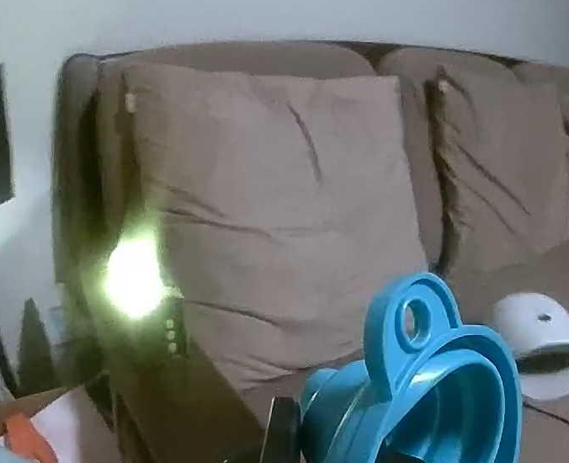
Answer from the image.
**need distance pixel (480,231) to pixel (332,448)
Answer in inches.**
roughly 44.2 inches

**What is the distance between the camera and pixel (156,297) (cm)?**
roughly 51.2 centimeters

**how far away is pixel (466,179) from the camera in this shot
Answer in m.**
roughly 1.113 meters

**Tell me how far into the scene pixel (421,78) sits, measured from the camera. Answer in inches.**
roughly 43.8 inches

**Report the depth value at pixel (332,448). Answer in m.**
roughly 0.082 meters

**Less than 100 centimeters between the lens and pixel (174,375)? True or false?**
true

